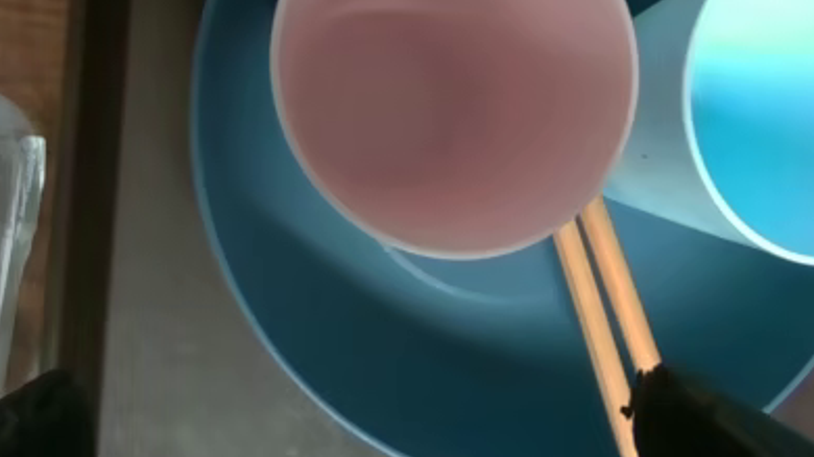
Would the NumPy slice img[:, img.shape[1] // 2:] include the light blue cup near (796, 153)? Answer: yes
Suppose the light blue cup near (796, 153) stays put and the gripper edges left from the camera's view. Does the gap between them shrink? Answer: no
